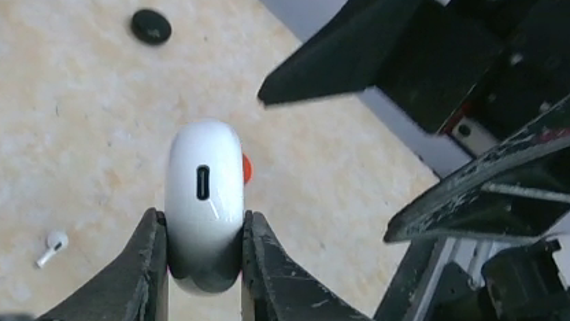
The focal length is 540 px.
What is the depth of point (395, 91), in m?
0.25
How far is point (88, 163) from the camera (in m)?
0.48
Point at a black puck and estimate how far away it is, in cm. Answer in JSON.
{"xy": [151, 28], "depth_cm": 61.4}
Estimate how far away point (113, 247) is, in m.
0.45
